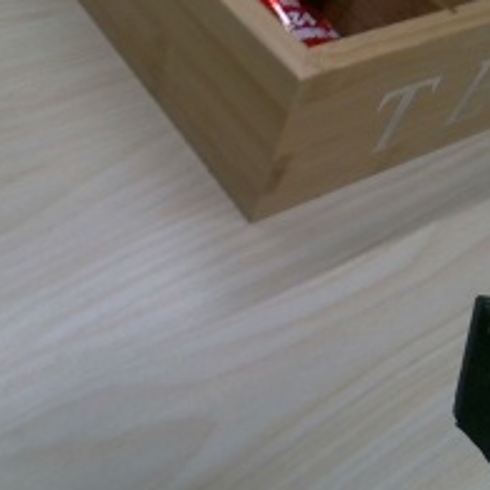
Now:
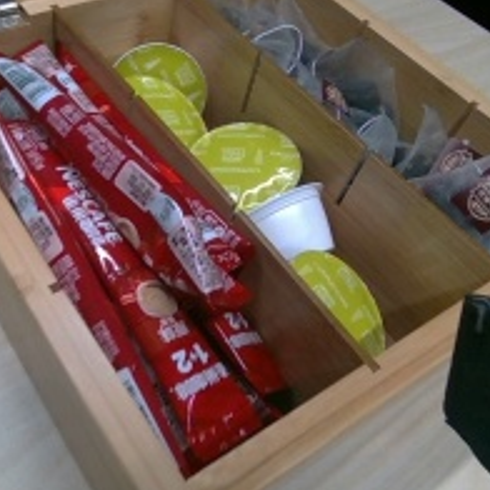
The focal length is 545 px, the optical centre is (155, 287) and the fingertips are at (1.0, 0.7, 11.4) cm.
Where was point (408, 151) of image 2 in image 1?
out of view
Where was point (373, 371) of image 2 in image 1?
[453, 13]
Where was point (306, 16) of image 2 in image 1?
out of view
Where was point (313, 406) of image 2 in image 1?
[401, 26]
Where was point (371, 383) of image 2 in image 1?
[448, 19]
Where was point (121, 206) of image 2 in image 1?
out of view
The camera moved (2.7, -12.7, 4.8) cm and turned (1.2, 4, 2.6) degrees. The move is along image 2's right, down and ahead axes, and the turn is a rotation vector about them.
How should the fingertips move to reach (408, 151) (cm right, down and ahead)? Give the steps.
Same point in image 1: out of view, so can't triangulate
Depth ~ 25.1 cm
Right of the camera ~ 11.8 cm
Down from the camera ~ -6.4 cm
From the fingertips = (right, down, depth) - fingertips = (11.8, -6.4, 25.1) - (1.0, 0.7, 11.4) = (10.8, -7.1, 13.7) cm
Is that point where the fingertips would close? no
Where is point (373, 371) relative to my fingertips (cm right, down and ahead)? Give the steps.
Same point in image 1: (453, 13)
Lens distortion: small
Without the rotation = (453, 13) rotated by (-1.2, -4, -2.6) degrees = (391, 24)
Shift in y = 24 - 371 = -347 px
Pixels from centre = 24 - 287 = -263 px
Depth = (focal length * move down - pixels from centre * move ahead) / shift = (545 * (-12.7) - (-263) * 4.8) / (-347) = (-6921.5 - (-1262.4)) / (-347) = -5659.1 / (-347) = 16.3 cm
Right of the camera = (x - centre x) * depth / focal length = (373 - 155) * 16.3 / 545 = 6.5 cm
Down from the camera = (y - centre y) * depth / focal length = (371 - 287) * 16.3 / 545 = 2.5 cm
From the fingertips = (right, down, depth) - fingertips = (6.5, 2.5, 16.3) - (1.0, 0.7, 11.4) = (5.5, 1.8, 4.9) cm
Is that point where the fingertips would close? no
